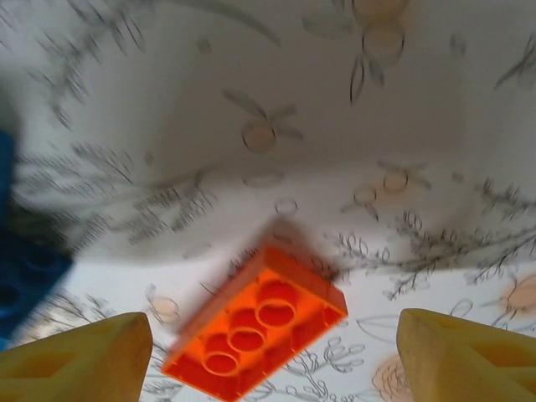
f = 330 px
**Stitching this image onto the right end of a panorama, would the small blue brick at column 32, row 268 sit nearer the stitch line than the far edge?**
yes

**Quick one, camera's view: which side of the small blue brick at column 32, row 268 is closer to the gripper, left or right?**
right

